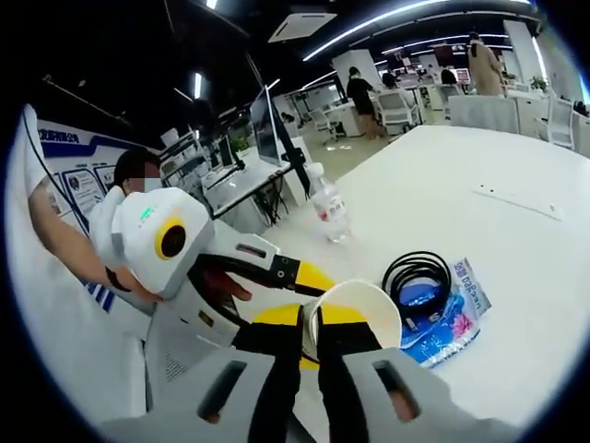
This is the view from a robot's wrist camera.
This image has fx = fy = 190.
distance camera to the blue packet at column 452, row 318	16 cm
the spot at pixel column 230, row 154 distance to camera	131 cm
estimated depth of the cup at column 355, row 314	9 cm
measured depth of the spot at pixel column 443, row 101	182 cm
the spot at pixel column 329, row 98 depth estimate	449 cm
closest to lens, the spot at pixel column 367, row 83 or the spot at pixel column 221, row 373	The spot at pixel column 221, row 373
